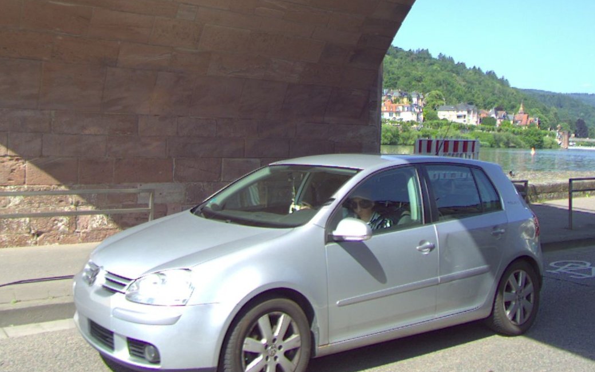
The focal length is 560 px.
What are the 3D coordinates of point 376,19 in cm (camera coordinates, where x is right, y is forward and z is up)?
(120, 888, 249)

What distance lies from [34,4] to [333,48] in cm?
455

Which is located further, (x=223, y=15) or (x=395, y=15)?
(x=395, y=15)

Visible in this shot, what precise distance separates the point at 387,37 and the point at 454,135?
4.31m

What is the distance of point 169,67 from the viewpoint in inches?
291

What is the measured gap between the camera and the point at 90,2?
6.26 meters

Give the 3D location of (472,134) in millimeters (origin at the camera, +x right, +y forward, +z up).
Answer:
(3935, 13547, 1148)

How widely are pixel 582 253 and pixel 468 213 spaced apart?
5363mm

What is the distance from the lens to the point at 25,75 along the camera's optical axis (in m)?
6.33

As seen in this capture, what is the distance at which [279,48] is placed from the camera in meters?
8.26

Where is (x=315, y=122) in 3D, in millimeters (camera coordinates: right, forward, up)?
(283, 9461, 1020)

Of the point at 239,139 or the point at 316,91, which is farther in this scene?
the point at 316,91

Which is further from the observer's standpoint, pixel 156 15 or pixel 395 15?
pixel 395 15

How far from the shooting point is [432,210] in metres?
4.57

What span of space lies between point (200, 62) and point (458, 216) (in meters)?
4.35

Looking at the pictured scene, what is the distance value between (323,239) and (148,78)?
14.9 feet

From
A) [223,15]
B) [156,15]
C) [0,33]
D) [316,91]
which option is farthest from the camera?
[316,91]

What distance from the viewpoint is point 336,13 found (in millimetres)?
8408

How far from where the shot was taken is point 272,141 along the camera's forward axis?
29.3 feet

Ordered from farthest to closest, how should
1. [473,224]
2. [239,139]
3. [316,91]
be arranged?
[316,91] > [239,139] > [473,224]

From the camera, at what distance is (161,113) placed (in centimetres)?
767

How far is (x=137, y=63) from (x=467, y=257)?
4.65 m

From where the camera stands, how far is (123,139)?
24.1 feet
